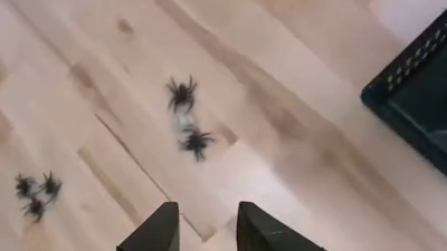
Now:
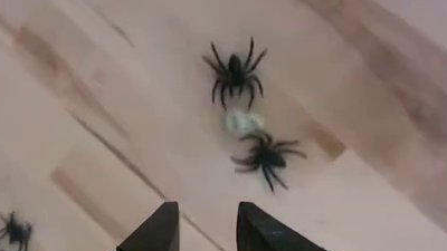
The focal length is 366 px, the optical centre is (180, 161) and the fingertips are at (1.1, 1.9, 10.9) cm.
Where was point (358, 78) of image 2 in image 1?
[244, 100]
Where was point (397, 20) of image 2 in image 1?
[262, 72]
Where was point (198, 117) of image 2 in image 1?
[161, 117]
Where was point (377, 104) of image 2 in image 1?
[253, 115]
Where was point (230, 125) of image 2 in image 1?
[176, 122]
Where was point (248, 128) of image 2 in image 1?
[186, 124]
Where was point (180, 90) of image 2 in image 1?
[153, 102]
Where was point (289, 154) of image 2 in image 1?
[208, 140]
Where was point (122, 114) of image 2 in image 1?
[121, 114]
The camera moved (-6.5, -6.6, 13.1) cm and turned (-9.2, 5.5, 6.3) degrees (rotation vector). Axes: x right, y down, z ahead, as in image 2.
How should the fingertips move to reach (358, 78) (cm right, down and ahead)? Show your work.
Match in image 1: (244, 100)
Lens distortion: small
Without the rotation = (244, 100) rotated by (9.2, -5.5, -6.3) degrees = (200, 34)
Disparity in x = 200 - 358 = -158 px
Pixels from centre = 200 - 180 = 20 px
Depth = (focal length * move right - pixels from centre * move ahead) / disparity = (366 * (-6.5) - 20 * 13.1) / (-158) = (-2379 - 262) / (-158) = -2641 / (-158) = 16.7 cm
Right of the camera = (x - centre x) * depth / focal length = (358 - 180) * 16.7 / 366 = 8.1 cm
Down from the camera = (y - centre y) * depth / focal length = (78 - 161) * 16.7 / 366 = -3.8 cm
Offset = (right, down, depth) - fingertips = (8.1, -3.8, 16.7) - (1.1, 1.9, 10.9) = (7.0, -5.7, 5.8) cm
If I closed now, would that point be between the fingertips? no
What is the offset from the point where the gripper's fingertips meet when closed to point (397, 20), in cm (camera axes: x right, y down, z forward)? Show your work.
Match in image 1: (262, 72)
Lens distortion: small
Without the rotation = (262, 72) rotated by (9.2, -5.5, -6.3) degrees = (215, 2)
Disparity in x = 215 - 397 = -182 px
Pixels from centre = 215 - 180 = 35 px
Depth = (focal length * move right - pixels from centre * move ahead) / disparity = (366 * (-6.5) - 35 * 13.1) / (-182) = (-2379 - 458.5) / (-182) = -2837.5 / (-182) = 15.6 cm
Right of the camera ~ 9.4 cm
Down from the camera ~ -6.1 cm
Offset = (right, down, depth) - fingertips = (9.4, -6.1, 15.6) - (1.1, 1.9, 10.9) = (8.3, -8.0, 4.7) cm
If I closed now, would that point be between the fingertips? no
